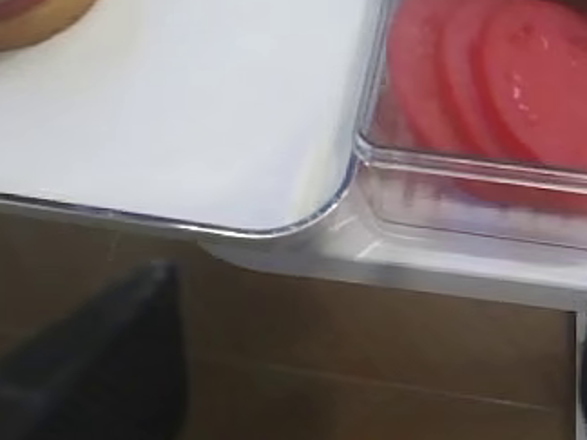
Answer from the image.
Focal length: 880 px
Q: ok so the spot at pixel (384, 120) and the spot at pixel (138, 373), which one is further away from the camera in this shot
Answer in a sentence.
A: The more distant is the spot at pixel (384, 120).
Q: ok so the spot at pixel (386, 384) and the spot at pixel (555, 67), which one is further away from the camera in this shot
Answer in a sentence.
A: The more distant is the spot at pixel (386, 384).
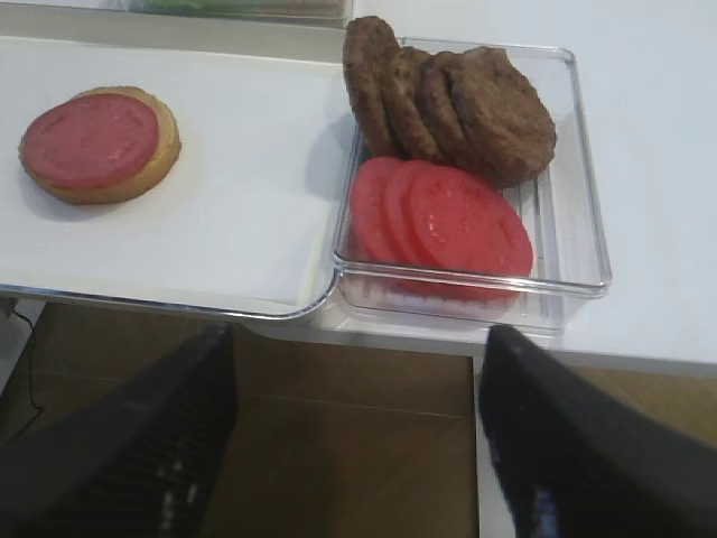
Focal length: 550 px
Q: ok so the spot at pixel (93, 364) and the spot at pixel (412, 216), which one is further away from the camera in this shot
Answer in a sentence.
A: The more distant is the spot at pixel (93, 364).
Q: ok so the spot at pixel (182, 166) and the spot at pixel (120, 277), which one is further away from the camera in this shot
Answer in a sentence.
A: The more distant is the spot at pixel (182, 166).
